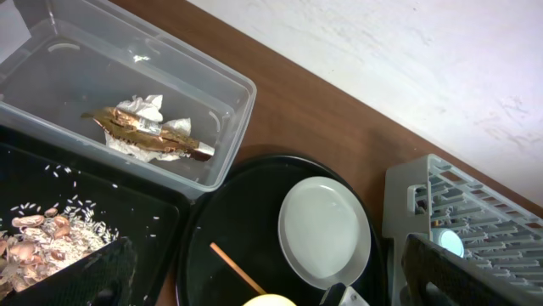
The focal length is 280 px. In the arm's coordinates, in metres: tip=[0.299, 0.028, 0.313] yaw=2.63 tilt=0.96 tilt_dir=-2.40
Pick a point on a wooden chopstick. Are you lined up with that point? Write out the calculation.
Wooden chopstick: at (214, 246)
Going straight down, the gripper lands at: (169, 273)
Error right in the picture ≈ 0.059 m
Error up in the picture ≈ 0.039 m
Picture right, in the arm's axes = (cos(yaw), sin(yaw)) = (cos(2.63), sin(2.63)) = (-0.872, 0.490)
Picture up, in the arm's axes = (-sin(yaw), cos(yaw)) = (-0.490, -0.872)
Move = error right · picture right + error up · picture up = 0.059 · (-0.872, 0.490) + 0.039 · (-0.490, -0.872) = (-0.071, -0.005) m
Goal = tip + move = (0.299, 0.028) + (-0.071, -0.005) = (0.228, 0.023) m
Length of the move = √((-0.071)² + (-0.005)²) = 0.071 m
Lined up (within 0.02 m)? 0.071 ≥ 0.02, so no
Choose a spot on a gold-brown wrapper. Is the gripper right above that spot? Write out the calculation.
Gold-brown wrapper: at (129, 127)
Going straight down, the gripper lands at: (169, 273)
Error right in the picture ≈ -0.083 m
Error up in the picture ≈ 0.175 m
Picture right, in the arm's axes = (cos(yaw), sin(yaw)) = (cos(2.63), sin(2.63)) = (-0.872, 0.490)
Picture up, in the arm's axes = (-sin(yaw), cos(yaw)) = (-0.490, -0.872)
Move = error right · picture right + error up · picture up = -0.083 · (-0.872, 0.490) + 0.175 · (-0.490, -0.872) = (-0.013, -0.193) m
Goal = tip + move = (0.299, 0.028) + (-0.013, -0.193) = (0.286, -0.165) m
Length of the move = √((-0.013)² + (-0.193)²) = 0.193 m
Lined up (within 0.02 m)? 0.193 ≥ 0.02, so no
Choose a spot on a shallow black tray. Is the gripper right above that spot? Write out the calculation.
Shallow black tray: at (234, 216)
Going straight down, the gripper lands at: (169, 273)
Error right in the picture ≈ 0.086 m
Error up in the picture ≈ 0.085 m
Picture right, in the arm's axes = (cos(yaw), sin(yaw)) = (cos(2.63), sin(2.63)) = (-0.872, 0.490)
Picture up, in the arm's axes = (-sin(yaw), cos(yaw)) = (-0.490, -0.872)
Move = error right · picture right + error up · picture up = 0.086 · (-0.872, 0.490) + 0.085 · (-0.490, -0.872) = (-0.117, -0.032) m
Goal = tip + move = (0.299, 0.028) + (-0.117, -0.032) = (0.182, -0.004) m
Length of the move = √((-0.117)² + (-0.032)²) = 0.121 m
Lined up (within 0.02 m)? 0.121 ≥ 0.02, so no
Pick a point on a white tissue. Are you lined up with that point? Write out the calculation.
White tissue: at (144, 107)
Going straight down, the gripper lands at: (169, 273)
Error right in the picture ≈ -0.071 m
Error up in the picture ≈ 0.209 m
Picture right, in the arm's axes = (cos(yaw), sin(yaw)) = (cos(2.63), sin(2.63)) = (-0.872, 0.490)
Picture up, in the arm's axes = (-sin(yaw), cos(yaw)) = (-0.490, -0.872)
Move = error right · picture right + error up · picture up = -0.071 · (-0.872, 0.490) + 0.209 · (-0.490, -0.872) = (-0.040, -0.217) m
Goal = tip + move = (0.299, 0.028) + (-0.040, -0.217) = (0.259, -0.189) m
Length of the move = √((-0.040)² + (-0.217)²) = 0.221 m
Lined up (within 0.02 m)? 0.221 ≥ 0.02, so no
